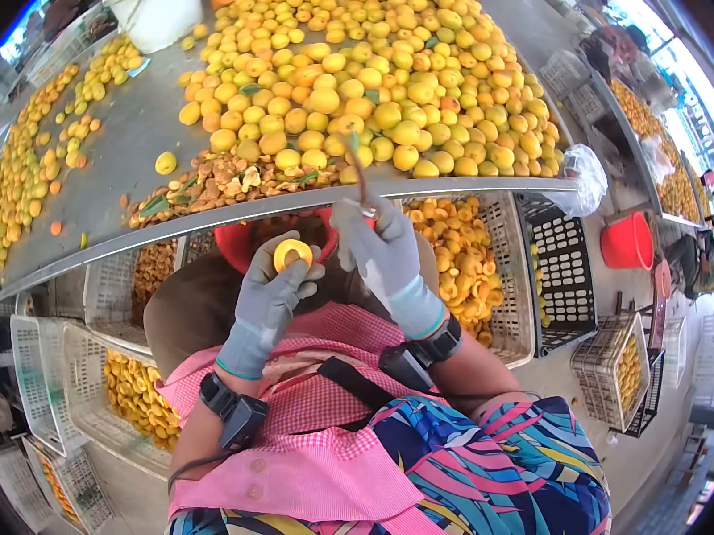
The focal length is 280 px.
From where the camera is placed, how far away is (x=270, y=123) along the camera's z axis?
1.370 feet

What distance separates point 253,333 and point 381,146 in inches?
14.28

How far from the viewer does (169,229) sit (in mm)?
374

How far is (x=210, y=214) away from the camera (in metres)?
0.380

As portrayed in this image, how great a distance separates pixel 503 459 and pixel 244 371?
0.272 meters

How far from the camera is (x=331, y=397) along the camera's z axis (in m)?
0.305

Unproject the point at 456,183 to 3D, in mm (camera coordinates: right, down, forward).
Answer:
(168, -143, 428)

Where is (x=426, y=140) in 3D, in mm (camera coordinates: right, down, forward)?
(128, -235, 456)

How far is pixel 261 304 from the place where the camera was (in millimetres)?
281

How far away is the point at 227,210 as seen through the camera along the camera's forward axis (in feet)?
1.257

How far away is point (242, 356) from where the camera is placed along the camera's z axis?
0.868 ft

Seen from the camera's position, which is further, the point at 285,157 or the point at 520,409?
the point at 285,157

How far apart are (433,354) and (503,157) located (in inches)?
15.73

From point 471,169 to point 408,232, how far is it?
0.299m

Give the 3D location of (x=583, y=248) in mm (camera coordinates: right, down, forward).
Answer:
(769, -72, 695)

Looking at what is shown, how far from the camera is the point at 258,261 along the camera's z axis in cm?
31.1

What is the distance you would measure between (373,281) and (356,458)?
164 millimetres

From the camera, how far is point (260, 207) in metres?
0.388

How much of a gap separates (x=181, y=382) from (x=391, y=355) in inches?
12.69
